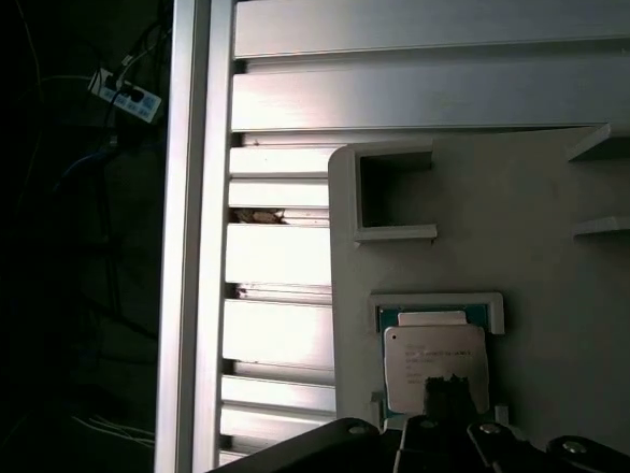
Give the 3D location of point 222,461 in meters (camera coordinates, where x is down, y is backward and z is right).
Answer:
(0.118, -0.222, -0.049)

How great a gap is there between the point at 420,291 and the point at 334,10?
0.148 metres

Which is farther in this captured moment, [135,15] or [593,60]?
[135,15]

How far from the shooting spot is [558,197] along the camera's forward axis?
17.9 centimetres

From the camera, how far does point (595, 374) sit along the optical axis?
17.4 cm

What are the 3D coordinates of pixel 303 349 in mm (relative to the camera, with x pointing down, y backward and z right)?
(57, -215, -6)

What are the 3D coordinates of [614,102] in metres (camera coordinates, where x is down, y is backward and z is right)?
(-0.058, -0.182, 0.129)

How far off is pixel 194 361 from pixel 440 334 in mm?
132

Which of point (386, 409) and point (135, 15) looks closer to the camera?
point (386, 409)

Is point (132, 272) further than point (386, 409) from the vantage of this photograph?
Yes

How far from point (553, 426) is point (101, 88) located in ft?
4.421

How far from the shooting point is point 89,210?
122.3 centimetres

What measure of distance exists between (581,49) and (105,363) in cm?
129.6

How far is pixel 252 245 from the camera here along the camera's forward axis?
0.738ft

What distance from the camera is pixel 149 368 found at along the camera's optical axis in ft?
3.715

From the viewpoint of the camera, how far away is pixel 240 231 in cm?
22.6

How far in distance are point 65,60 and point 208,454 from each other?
55.16 inches

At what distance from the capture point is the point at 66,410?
3.997ft

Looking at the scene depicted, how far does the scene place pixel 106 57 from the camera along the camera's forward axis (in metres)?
1.208

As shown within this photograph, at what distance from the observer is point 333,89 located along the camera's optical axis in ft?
0.711

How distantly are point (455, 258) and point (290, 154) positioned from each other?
9.6cm
